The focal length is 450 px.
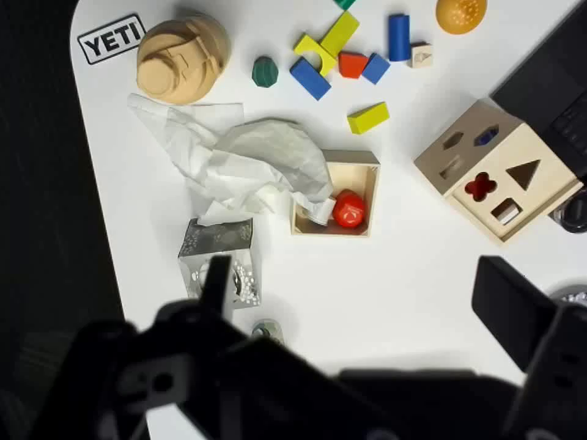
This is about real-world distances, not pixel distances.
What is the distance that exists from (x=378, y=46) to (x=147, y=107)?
1.199ft

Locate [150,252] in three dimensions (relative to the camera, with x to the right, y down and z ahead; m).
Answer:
(-0.265, 0.060, 0.817)

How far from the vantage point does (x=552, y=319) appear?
0.124 meters

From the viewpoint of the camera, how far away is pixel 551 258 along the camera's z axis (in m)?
0.869

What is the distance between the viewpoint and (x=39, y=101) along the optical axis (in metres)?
1.399

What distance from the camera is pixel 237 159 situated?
2.198 feet

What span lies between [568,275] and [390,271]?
34.3 cm

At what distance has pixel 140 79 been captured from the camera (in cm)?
43.5

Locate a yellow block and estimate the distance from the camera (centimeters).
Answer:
[369,118], 71.5 centimeters

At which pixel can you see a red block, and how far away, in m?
(352, 64), 0.658 m

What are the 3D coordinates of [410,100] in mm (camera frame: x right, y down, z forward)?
(183, -188, 717)

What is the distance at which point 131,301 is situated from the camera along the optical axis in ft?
2.837

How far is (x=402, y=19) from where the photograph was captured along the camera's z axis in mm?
640

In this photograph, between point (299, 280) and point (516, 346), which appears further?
point (299, 280)

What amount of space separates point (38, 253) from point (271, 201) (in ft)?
4.272

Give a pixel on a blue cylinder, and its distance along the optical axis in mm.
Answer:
(398,38), 651 mm

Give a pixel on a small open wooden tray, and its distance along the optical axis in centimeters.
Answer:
(370, 183), 73.3 centimeters

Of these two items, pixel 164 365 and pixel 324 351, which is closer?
pixel 164 365

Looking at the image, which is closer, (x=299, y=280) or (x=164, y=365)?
(x=164, y=365)

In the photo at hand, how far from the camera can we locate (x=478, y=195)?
671mm

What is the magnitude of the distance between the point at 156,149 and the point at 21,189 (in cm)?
108.4
